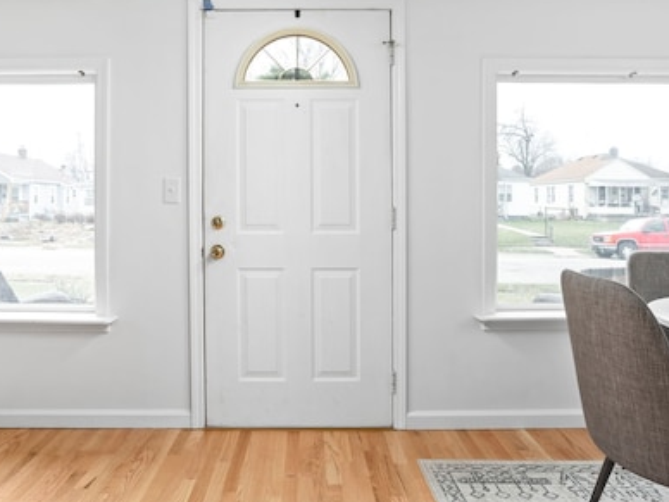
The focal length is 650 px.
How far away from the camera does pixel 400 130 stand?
3.20 meters

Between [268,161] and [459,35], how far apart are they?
1144mm

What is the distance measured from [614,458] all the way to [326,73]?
2.14 m

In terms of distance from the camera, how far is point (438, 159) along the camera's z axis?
10.6ft

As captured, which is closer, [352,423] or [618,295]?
[618,295]

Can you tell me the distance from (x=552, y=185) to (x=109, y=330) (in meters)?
2.38

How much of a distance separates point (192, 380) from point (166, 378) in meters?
0.14

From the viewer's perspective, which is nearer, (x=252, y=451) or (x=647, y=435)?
(x=647, y=435)

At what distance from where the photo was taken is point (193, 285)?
10.6 ft

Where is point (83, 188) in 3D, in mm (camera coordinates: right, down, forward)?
(-1314, -325, 3323)

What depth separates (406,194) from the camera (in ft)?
10.6

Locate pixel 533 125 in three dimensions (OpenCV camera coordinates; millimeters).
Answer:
(1024, -653, 3361)

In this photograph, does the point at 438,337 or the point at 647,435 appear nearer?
the point at 647,435

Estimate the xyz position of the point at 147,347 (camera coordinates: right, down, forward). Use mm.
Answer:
(-938, 480, 3246)

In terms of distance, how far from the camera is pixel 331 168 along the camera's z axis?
323 cm

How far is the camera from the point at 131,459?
287 centimetres

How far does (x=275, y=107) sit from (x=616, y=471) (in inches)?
86.9

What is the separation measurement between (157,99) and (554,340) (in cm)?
232

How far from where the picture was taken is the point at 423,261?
328cm

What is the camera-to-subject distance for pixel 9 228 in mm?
3347

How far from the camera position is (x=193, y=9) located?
123 inches
